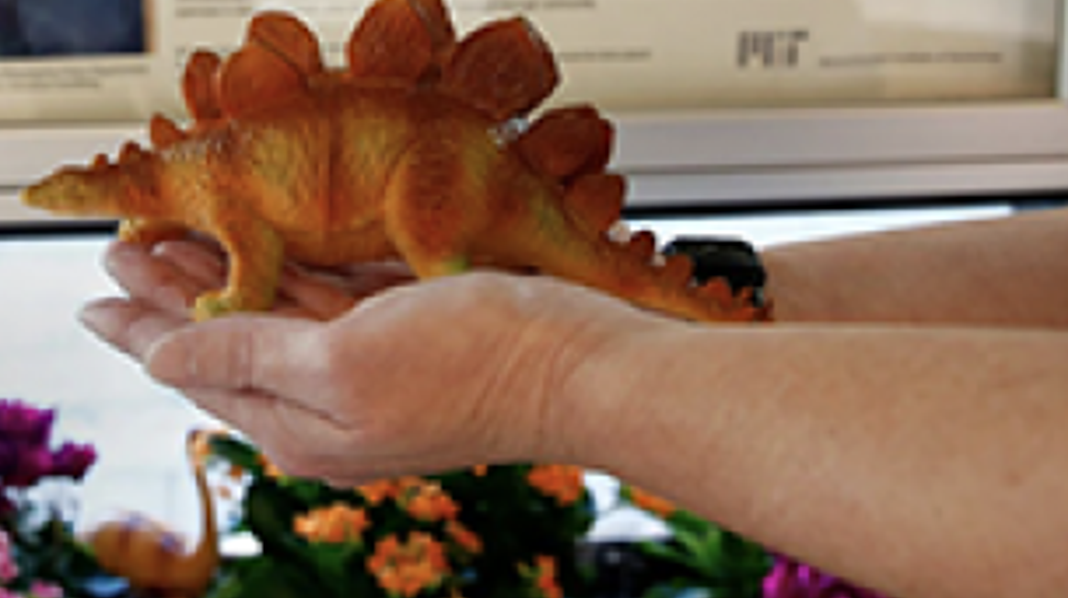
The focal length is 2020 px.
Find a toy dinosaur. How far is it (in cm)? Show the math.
Pixel: (383, 162)
Opposite edges: (26, 190), (761, 309)
Apparent size = √((761 - 26)² + (309 - 190)²) = 745 px
Actual size ≈ 22.0 cm
Distance from the camera = focal length · actual size / apparent size = 2020 · 22.0 / 745 = 59.7 cm
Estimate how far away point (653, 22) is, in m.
0.768
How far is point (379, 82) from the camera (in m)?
0.599
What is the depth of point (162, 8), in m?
0.757
